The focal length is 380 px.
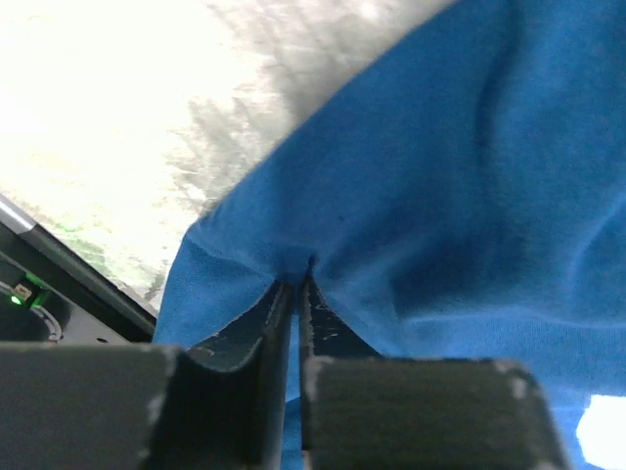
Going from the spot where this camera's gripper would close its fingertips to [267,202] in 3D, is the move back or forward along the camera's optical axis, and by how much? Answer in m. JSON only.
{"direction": "back", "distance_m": 0.031}

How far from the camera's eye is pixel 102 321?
7.28 inches

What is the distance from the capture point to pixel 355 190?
0.110 meters

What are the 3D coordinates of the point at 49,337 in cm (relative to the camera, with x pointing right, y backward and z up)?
(-12.1, -17.5, -4.6)

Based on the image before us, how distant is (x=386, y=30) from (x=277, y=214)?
6.1 centimetres

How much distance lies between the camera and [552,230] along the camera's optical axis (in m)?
0.097

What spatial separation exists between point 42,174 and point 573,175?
157 millimetres

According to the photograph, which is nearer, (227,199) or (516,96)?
(516,96)

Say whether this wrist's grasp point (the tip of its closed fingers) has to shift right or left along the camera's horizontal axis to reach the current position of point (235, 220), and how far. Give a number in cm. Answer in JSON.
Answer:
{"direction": "left", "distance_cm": 1.9}

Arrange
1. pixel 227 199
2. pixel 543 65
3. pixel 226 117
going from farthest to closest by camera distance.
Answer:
pixel 227 199, pixel 226 117, pixel 543 65

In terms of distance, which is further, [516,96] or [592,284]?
[592,284]

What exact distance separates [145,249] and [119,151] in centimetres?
4.8

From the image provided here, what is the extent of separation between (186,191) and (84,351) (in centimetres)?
9.5

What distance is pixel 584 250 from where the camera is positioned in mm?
101

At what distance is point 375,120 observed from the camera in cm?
9.5

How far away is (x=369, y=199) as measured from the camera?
112 mm

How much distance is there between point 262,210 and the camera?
120 mm

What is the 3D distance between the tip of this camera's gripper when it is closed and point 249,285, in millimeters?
18

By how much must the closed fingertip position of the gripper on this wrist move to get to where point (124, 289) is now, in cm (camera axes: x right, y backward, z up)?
(-8.1, -2.8, -0.6)

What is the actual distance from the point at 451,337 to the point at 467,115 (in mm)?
95

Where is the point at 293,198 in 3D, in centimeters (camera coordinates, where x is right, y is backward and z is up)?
(-0.5, -11.5, 1.2)

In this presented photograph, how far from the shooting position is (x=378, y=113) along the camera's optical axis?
93 millimetres

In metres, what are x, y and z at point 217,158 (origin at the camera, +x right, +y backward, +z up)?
(-0.027, -0.112, 0.023)

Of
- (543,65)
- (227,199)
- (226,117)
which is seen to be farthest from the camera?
(227,199)

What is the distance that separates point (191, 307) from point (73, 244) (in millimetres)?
54

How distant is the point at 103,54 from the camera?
92 millimetres

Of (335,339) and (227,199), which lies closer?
(335,339)
